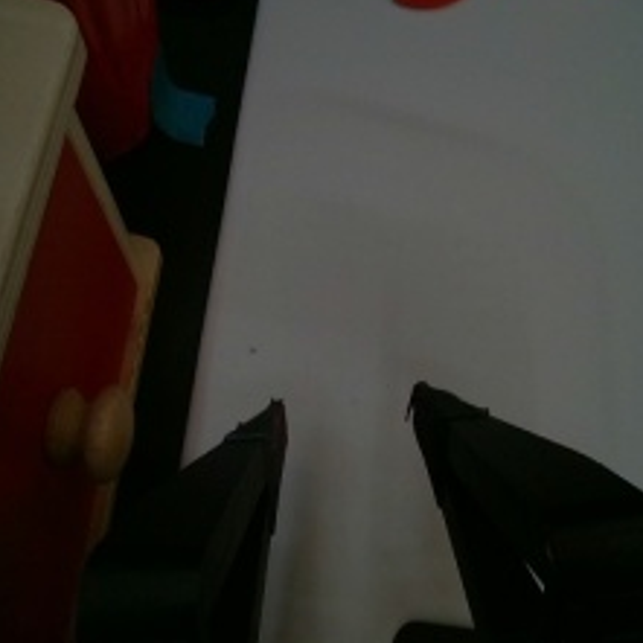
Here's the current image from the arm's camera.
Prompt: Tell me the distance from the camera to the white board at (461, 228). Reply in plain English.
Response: 208 millimeters.

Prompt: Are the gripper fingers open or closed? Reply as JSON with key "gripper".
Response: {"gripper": "open"}

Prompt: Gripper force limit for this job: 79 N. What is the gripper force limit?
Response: 79 N

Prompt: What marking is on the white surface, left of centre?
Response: There is a tiny dark speck on it.

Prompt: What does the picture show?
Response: A dim view of two dark gripper fingers over a mostly bare white surface, with a red and wooden piece of furniture with a round knob on the left.

